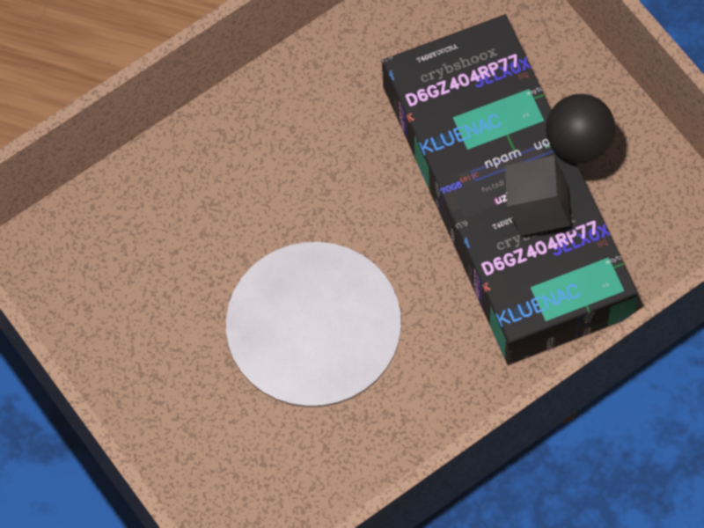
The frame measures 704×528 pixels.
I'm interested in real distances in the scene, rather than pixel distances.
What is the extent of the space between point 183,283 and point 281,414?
0.326ft

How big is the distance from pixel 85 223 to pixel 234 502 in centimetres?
19.4

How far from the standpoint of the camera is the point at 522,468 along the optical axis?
1.515 metres

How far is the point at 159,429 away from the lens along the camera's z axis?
152.8 centimetres

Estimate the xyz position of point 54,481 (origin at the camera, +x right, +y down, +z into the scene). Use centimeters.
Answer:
(-16.9, 12.4, 152.1)

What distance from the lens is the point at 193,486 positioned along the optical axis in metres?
1.515

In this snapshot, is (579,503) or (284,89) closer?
(579,503)

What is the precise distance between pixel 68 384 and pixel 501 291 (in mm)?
249

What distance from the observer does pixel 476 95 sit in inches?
61.40

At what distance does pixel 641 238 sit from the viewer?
61.55 inches

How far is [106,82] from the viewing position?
1.533m

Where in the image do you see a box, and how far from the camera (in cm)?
(462,157), 154.5 cm

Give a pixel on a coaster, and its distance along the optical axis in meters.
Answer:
(313, 325), 1.545 meters

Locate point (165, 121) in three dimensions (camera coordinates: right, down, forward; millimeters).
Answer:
(-111, -85, 1602)

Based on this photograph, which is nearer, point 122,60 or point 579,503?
point 579,503

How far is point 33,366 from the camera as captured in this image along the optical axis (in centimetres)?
151.7

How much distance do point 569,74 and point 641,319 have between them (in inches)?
7.94

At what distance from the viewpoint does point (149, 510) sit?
1435 millimetres
